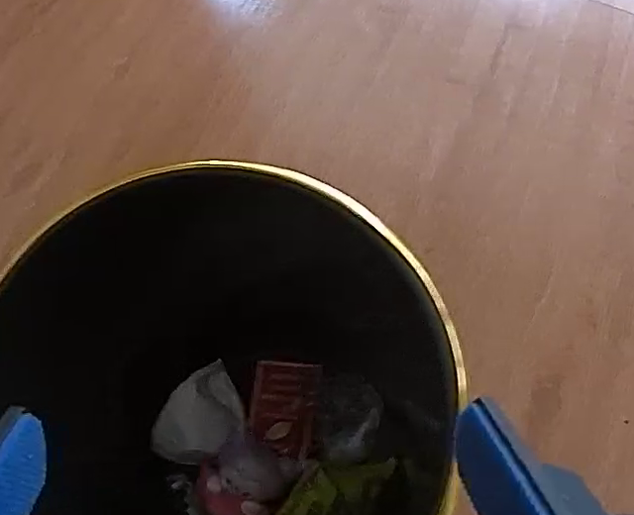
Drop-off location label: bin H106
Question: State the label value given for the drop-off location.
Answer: The drop-off location is labelled H106.

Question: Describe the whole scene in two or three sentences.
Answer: A dark, round bin with a shiny gold rim stands on a brown, wood-look surface. Inside it are a crumpled white item, a red box, some clear plastic, a green wrapper and a soft-looking pink and grey item. Two blue gripper tips show at the left and right edges of the view.

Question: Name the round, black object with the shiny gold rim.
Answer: A trash bin

Question: Tell me the distance from the viewpoint to the point seen at column 286, row 403. Roughly is fine.
Answer: Around 17 inches.

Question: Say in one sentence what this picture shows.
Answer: A gripper with blue fingertips is held over a round black bin with a gold rim that has a few discarded items at the bottom.

